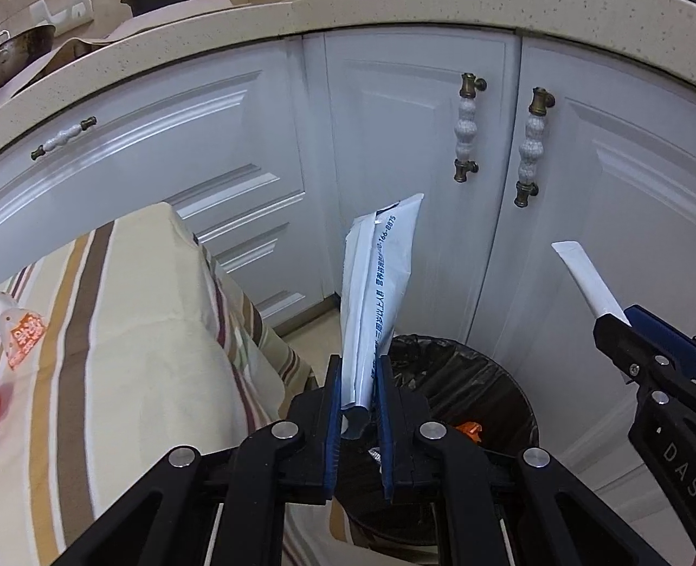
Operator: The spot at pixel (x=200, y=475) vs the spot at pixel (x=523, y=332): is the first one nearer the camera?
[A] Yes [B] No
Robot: [A] Yes
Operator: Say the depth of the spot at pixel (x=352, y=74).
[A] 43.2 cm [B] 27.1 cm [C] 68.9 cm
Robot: [A] 43.2 cm
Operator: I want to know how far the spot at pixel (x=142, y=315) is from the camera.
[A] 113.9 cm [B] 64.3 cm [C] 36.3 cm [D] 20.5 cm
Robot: [D] 20.5 cm
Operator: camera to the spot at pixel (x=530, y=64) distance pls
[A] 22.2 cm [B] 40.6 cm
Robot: [A] 22.2 cm
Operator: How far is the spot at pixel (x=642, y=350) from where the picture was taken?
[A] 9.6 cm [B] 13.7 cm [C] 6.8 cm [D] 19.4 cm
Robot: [A] 9.6 cm
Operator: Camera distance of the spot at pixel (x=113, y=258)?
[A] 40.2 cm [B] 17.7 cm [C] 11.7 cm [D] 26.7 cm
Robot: [D] 26.7 cm
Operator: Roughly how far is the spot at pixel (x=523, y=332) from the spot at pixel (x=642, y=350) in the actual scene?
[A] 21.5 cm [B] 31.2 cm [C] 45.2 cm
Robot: [B] 31.2 cm
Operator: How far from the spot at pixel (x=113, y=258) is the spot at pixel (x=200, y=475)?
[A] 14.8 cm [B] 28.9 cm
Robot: [B] 28.9 cm
